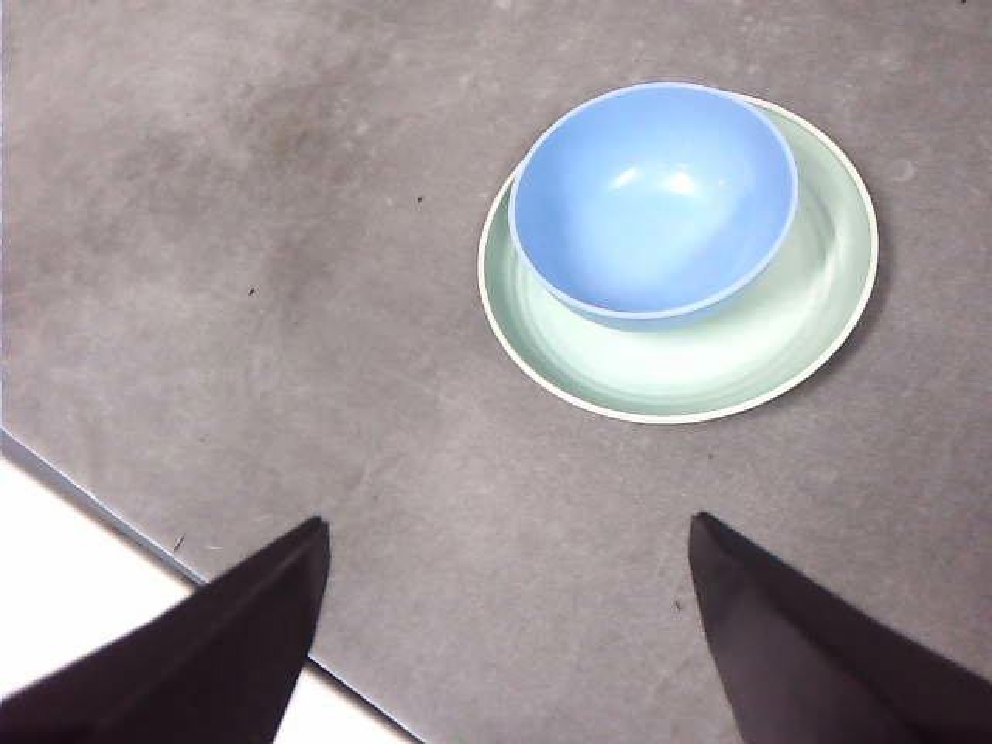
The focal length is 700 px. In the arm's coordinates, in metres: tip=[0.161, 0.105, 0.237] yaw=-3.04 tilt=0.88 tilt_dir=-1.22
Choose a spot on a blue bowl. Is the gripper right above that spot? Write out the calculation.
Blue bowl: pixel (656, 197)
Where the gripper would land: (644, 655)
Gap right in the picture ≈ 0.028 m
Gap up in the picture ≈ 0.246 m
Picture right, in the arm's axes = (cos(yaw), sin(yaw)) = (cos(-3.04), sin(-3.04)) = (-0.995, -0.101)
Picture up, in the arm's axes = (-sin(yaw), cos(yaw)) = (0.101, -0.995)
Move = gap right × picture right + gap up × picture up = 0.028 × (-0.995, -0.101) + 0.246 × (0.101, -0.995) = (-0.003, -0.248) m
New position = tip + move = (0.161, 0.105) + (-0.003, -0.248) = (0.158, -0.143) m
Length of the move = √((-0.003)² + (-0.248)²) = 0.248 m
Lined up (within 0.02 m)? 0.248 ≥ 0.02, so no
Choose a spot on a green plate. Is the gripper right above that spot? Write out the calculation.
Green plate: pixel (715, 365)
Where the gripper would land: (644, 655)
Gap right in the picture ≈ 0.048 m
Gap up in the picture ≈ 0.137 m
Picture right, in the arm's axes = (cos(yaw), sin(yaw)) = (cos(-3.04), sin(-3.04)) = (-0.995, -0.101)
Picture up, in the arm's axes = (-sin(yaw), cos(yaw)) = (0.101, -0.995)
Move = gap right × picture right + gap up × picture up = 0.048 × (-0.995, -0.101) + 0.137 × (0.101, -0.995) = (-0.034, -0.141) m
New position = tip + move = (0.161, 0.105) + (-0.034, -0.141) = (0.127, -0.036) m
Length of the move = √((-0.034)² + (-0.141)²) = 0.145 m
Lined up (within 0.02 m)? 0.145 ≥ 0.02, so no
